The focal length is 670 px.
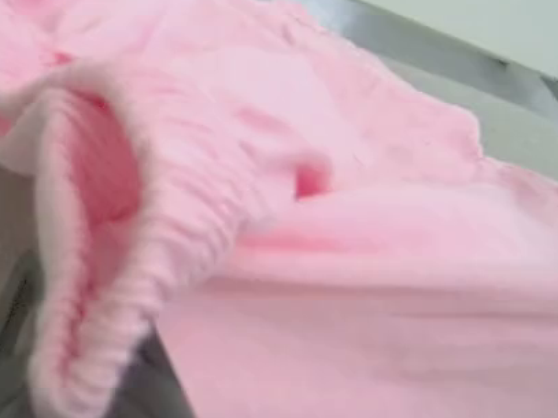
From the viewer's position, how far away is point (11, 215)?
0.621 ft

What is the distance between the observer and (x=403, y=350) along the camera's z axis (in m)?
0.20

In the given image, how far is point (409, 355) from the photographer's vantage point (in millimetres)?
202

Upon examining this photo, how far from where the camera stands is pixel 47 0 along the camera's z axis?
0.23 meters

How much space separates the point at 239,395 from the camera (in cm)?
17.1
